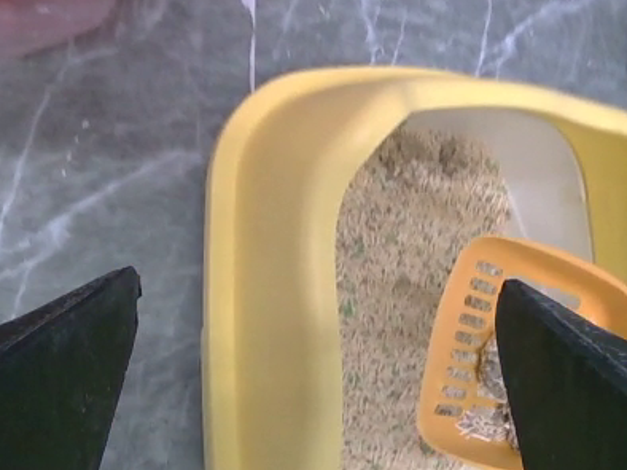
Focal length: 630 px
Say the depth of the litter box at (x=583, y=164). about 422mm
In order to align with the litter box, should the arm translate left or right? right
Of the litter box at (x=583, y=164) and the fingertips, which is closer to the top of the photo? the litter box at (x=583, y=164)
